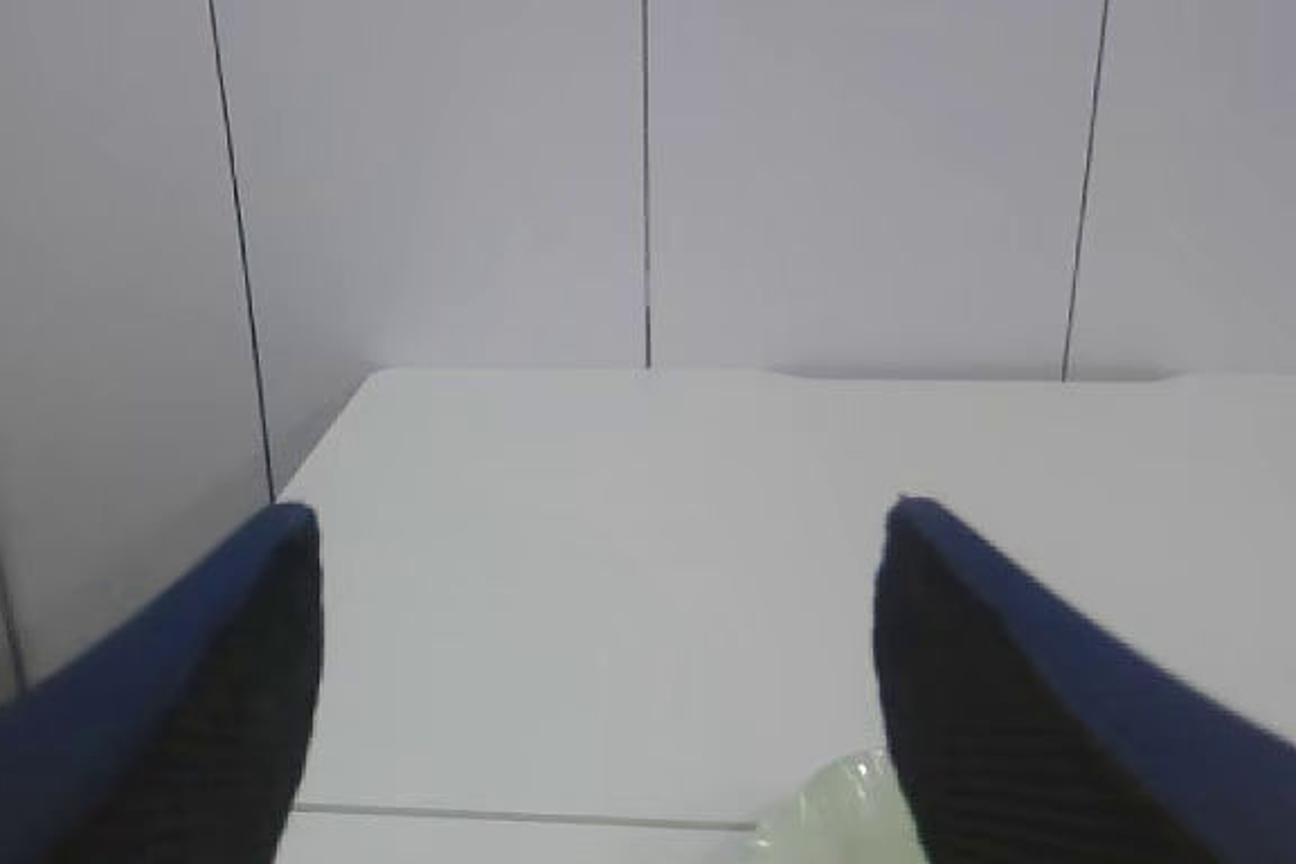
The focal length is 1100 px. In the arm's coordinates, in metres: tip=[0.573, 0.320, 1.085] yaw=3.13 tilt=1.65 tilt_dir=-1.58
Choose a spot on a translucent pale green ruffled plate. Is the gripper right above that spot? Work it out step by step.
Translucent pale green ruffled plate: pixel (849, 817)
Going straight down, the gripper lands: below the image
Offset right in the image ~ 0.120 m
Offset up in the image ~ 0.292 m
Image right, in the arm's axes = (cos(yaw), sin(yaw)) = (cos(3.13), sin(3.13)) = (-1.000, 0.012)
Image up, in the arm's axes = (-sin(yaw), cos(yaw)) = (-0.012, -1.000)
Move = offset right * image right + offset up * image up = 0.120 * (-1.000, 0.012) + 0.292 * (-0.012, -1.000) = (-0.124, -0.291) m
Goal = tip + move = (0.573, 0.320) + (-0.124, -0.291) = (0.449, 0.029) m
Length of the move = sqrt((-0.124)**2 + (-0.291)**2) = 0.316 m
Lined up (within 0.02 m)? 0.316 >= 0.02, so no
